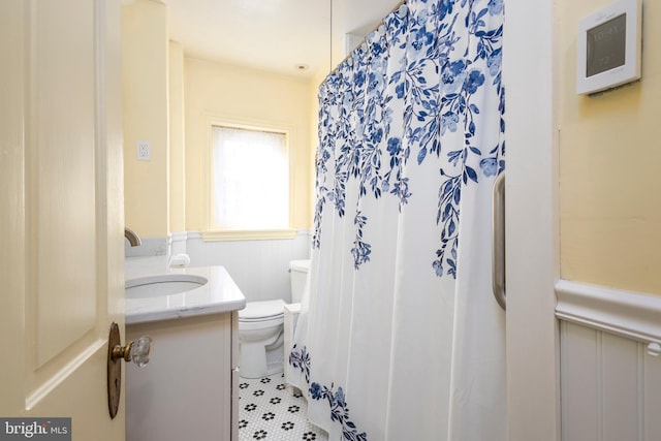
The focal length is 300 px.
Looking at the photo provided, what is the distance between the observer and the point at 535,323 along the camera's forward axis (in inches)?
22.0

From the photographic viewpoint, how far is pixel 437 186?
965 millimetres

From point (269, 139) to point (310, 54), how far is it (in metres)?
0.80

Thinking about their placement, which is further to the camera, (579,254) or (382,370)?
(382,370)

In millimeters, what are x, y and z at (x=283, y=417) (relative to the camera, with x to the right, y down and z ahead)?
(-261, 1096, 1643)

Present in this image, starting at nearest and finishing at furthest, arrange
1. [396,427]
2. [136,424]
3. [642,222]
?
[642,222], [136,424], [396,427]

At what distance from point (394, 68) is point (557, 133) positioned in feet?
2.52

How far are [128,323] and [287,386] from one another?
1.40m

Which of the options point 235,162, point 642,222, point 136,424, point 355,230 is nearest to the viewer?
point 642,222

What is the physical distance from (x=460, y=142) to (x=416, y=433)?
0.97 metres

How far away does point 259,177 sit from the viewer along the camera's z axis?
271 cm

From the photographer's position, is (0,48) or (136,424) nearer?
(0,48)

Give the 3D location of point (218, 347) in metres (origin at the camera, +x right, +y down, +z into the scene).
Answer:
(-0.35, 0.40, 0.93)

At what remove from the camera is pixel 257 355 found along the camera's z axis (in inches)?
81.0

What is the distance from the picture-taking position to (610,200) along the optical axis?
1.54ft

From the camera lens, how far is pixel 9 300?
11.8 inches

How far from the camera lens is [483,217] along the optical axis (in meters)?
0.83

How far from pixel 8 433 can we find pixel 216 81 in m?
2.68

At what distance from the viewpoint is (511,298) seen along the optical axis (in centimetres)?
60

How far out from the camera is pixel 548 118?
0.54 meters

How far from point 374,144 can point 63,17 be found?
104 cm

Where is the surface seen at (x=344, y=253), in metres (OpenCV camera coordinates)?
(0.07, 0.16, 1.45)

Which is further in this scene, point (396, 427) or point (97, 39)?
point (396, 427)
